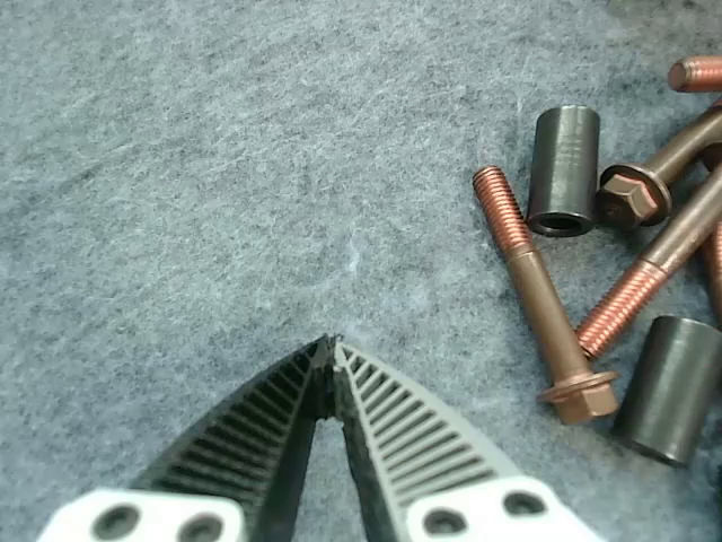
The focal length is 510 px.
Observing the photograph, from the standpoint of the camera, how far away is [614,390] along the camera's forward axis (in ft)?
0.445

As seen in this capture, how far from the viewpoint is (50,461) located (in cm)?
14.4

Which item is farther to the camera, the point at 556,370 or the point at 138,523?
the point at 556,370

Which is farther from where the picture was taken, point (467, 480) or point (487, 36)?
point (487, 36)

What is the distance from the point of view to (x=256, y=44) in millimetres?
177

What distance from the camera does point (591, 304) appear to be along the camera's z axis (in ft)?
0.471

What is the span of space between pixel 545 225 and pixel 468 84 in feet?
0.180

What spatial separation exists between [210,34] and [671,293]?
170mm

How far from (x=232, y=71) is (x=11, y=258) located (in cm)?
9.4

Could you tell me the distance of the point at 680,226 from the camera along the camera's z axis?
0.134 metres

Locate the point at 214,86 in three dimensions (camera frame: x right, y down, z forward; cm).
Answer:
(-5.0, -6.3, 17.4)

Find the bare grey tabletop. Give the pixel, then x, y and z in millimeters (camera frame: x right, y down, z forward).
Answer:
(203, 171), at (-51, -32, 165)

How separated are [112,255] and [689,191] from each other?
175 mm

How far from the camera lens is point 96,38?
7.26 inches

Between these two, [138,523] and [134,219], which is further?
[134,219]

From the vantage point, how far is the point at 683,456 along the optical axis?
11.9cm

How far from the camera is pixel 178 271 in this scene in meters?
0.156

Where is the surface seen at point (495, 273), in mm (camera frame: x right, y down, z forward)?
(39, 1, 148)

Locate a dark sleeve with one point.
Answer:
(565,171)
